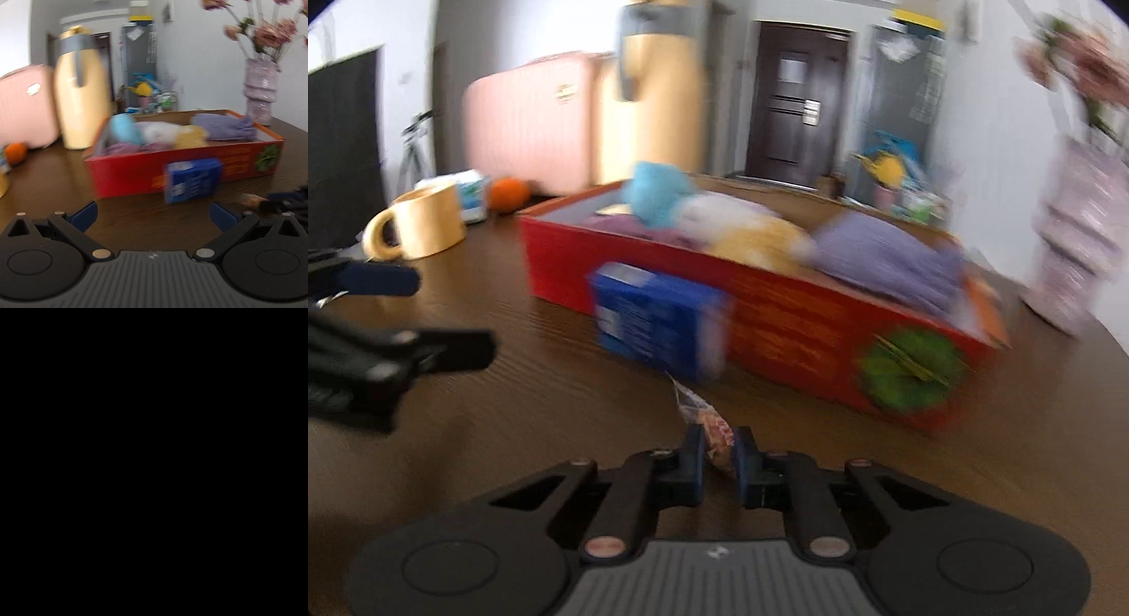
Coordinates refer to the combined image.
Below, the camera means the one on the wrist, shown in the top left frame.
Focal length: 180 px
the camera and the light-blue plush at pixel (124, 129) less than 210 millimetres apart?
Answer:
no
What's the camera's distance to the tall gold jug at pixel (80, 99) (mm)? A rough figure will do. Spell it out.
Answer:
three hundred sixty-seven millimetres
Tell me how far it is between the red cardboard box at pixel (132, 173) and the orange at pixel (15, 152). (in mm) A rough figure will do. Spell it out.
Answer:
three hundred forty-one millimetres
